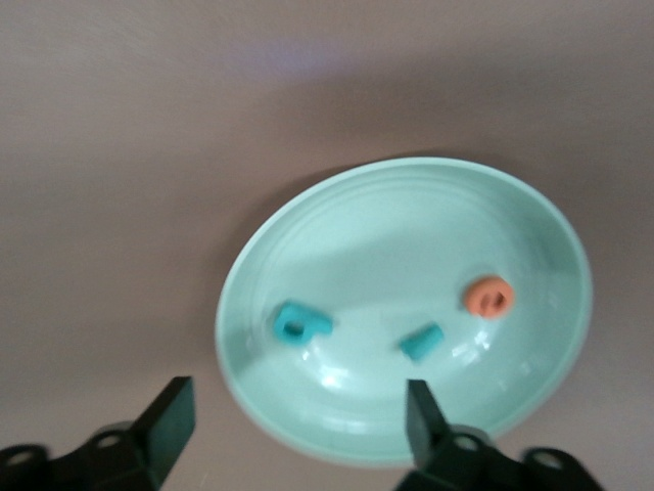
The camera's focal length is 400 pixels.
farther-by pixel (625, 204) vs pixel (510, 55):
34 mm
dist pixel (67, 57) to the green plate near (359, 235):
154 mm
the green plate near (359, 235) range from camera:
207 mm
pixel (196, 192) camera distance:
199 mm
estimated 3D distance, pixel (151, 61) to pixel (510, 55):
160 mm
